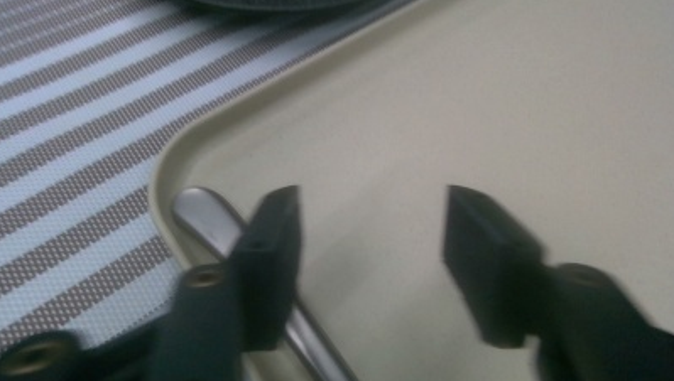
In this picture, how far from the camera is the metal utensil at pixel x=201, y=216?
~0.142 metres.
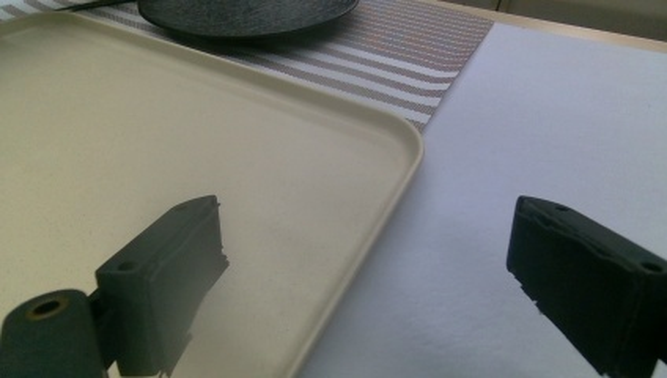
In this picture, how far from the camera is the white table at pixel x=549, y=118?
~0.229 metres.
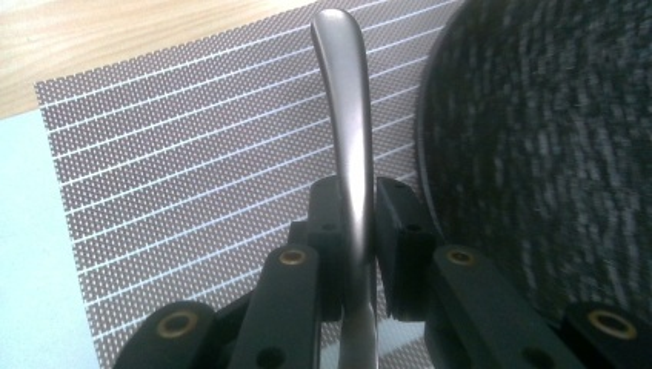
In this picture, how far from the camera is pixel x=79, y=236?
~0.134 metres.
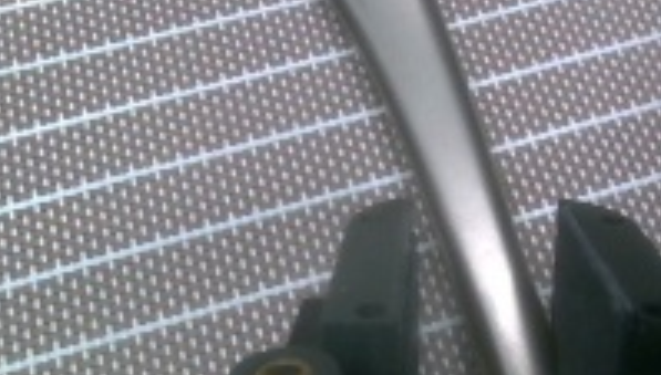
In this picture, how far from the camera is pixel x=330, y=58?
~0.127 metres.
